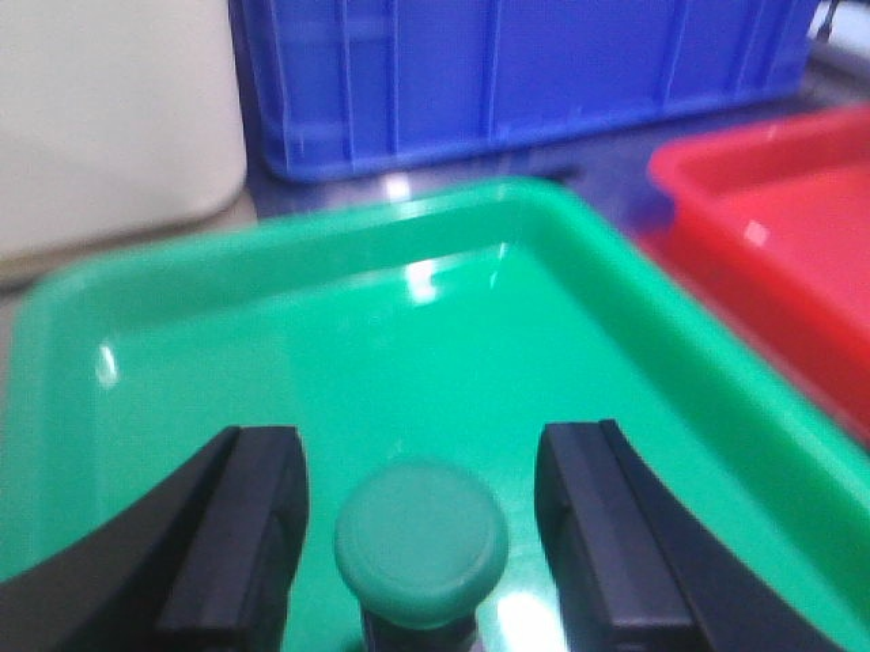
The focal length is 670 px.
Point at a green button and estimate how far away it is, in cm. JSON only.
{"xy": [422, 530], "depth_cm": 14.3}
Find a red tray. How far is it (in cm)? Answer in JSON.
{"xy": [783, 292], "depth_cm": 31.0}
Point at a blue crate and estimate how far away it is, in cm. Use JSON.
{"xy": [370, 84], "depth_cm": 39.6}
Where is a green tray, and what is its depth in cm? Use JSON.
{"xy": [442, 325], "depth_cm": 31.1}
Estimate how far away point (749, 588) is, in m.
0.073
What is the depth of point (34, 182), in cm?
33.0
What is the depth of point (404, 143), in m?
0.427
